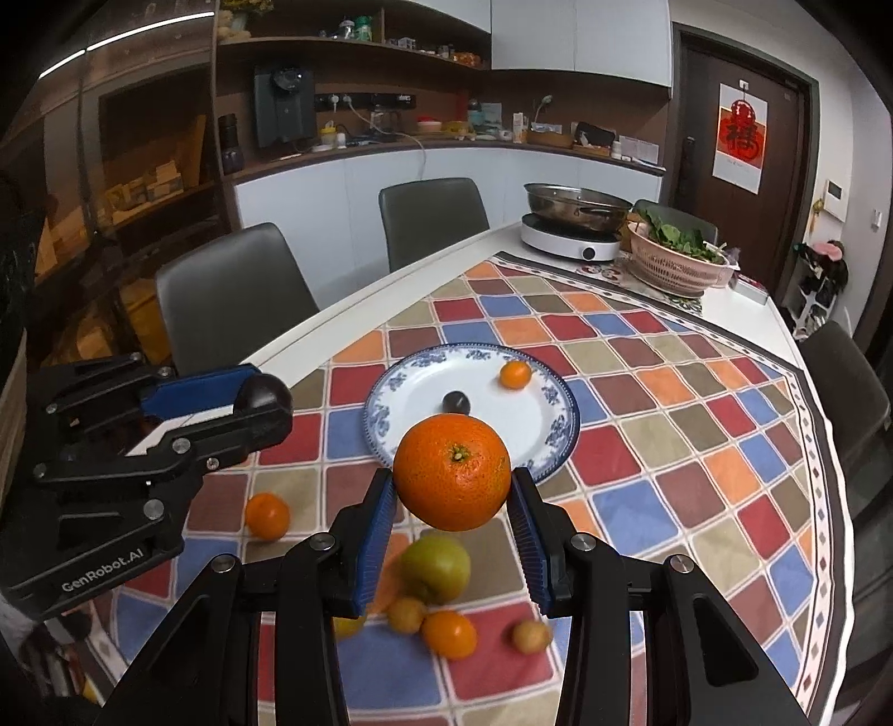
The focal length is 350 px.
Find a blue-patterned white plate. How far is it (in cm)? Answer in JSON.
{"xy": [537, 419], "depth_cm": 34.2}
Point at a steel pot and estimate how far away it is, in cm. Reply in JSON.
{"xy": [590, 210], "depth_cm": 58.4}
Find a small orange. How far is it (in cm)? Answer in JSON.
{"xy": [447, 631], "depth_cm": 17.1}
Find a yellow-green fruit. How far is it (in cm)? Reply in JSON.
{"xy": [435, 566], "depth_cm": 19.4}
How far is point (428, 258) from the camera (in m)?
0.702
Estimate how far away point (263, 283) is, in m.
0.728
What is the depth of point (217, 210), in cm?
76.3
